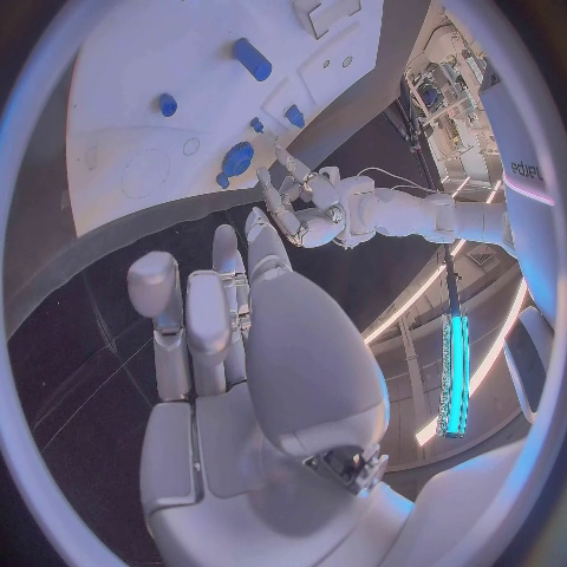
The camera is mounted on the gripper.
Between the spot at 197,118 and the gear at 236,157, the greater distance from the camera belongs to the gear at 236,157.
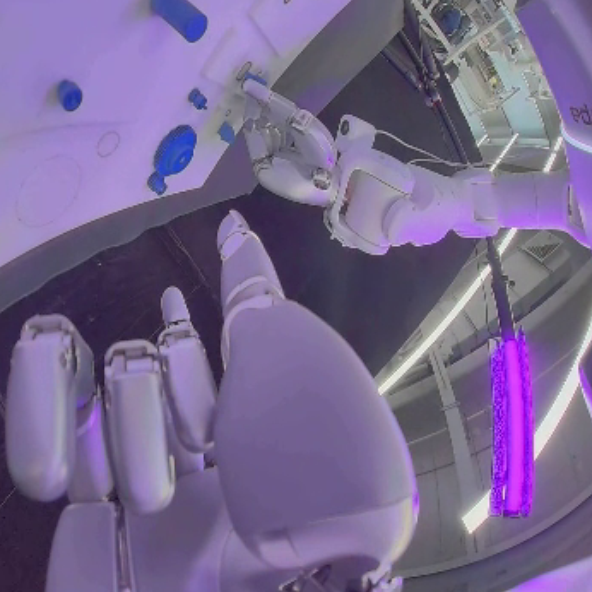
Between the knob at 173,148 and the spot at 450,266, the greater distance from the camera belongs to the spot at 450,266.
